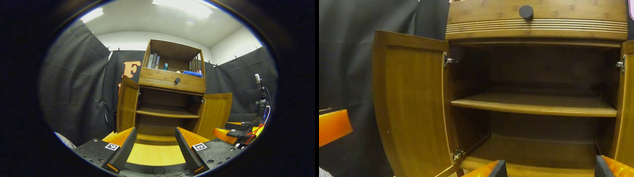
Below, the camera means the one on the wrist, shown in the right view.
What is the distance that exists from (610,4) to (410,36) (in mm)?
581

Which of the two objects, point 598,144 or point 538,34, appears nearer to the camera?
point 538,34

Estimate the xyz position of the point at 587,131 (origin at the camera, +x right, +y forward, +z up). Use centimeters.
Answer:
(54.3, 79.6, -25.9)

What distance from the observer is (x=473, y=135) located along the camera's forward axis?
86.7cm

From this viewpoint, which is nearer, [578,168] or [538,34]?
[538,34]

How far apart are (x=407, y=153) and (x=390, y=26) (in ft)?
3.461

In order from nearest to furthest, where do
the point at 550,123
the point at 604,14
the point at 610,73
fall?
the point at 604,14, the point at 610,73, the point at 550,123

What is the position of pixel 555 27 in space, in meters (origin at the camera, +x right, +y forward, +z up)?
(0.210, 0.461, 0.194)

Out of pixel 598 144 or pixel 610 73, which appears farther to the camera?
pixel 598 144

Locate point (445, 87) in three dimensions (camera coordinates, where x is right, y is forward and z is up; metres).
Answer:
(-0.113, 0.653, 0.005)

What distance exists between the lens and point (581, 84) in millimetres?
779

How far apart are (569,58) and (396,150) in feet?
2.720

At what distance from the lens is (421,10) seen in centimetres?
141.3

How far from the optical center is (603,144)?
0.609 metres

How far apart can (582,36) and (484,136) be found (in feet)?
2.441

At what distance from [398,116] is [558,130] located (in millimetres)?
765

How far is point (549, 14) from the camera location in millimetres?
467

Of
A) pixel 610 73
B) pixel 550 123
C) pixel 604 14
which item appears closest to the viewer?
pixel 604 14

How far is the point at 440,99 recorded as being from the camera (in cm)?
64.2

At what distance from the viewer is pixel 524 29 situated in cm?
50.3

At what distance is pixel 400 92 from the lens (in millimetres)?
491

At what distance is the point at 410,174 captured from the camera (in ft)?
1.628
